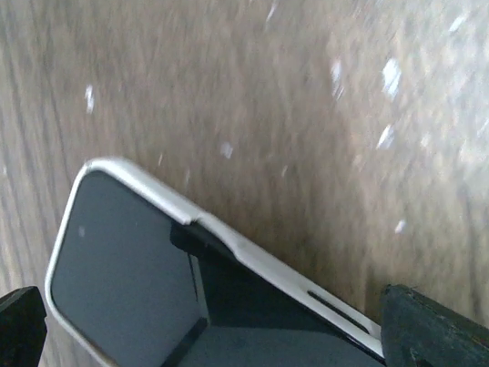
Which side would I find the phone at <177, 302> on relative to my fingers, left or right?
A. right
B. left
B. left
In gripper-forward terms, how far away is the phone at <177, 302> from the tips?
22 mm
